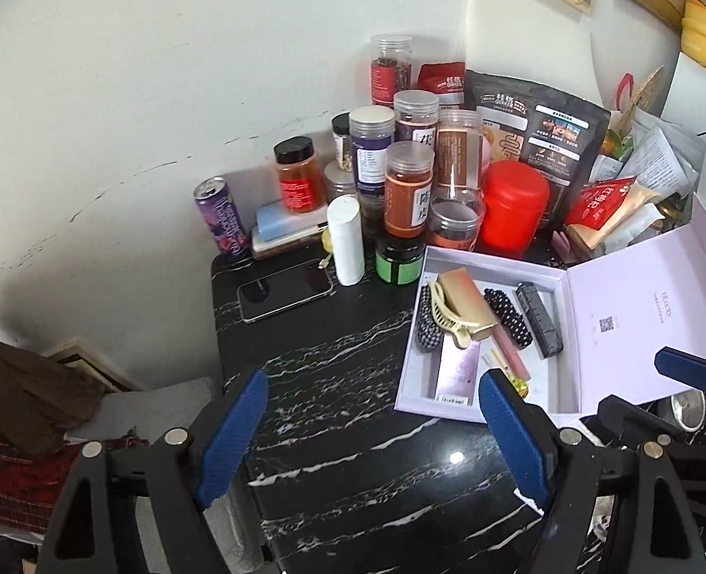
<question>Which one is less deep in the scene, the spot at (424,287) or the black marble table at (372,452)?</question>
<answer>The black marble table at (372,452).</answer>
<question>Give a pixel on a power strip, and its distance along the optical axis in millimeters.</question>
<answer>No power strip in view.</answer>
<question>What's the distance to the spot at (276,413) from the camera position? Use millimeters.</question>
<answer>Approx. 377 mm.</answer>
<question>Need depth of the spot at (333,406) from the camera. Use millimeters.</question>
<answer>Approx. 379 mm.</answer>
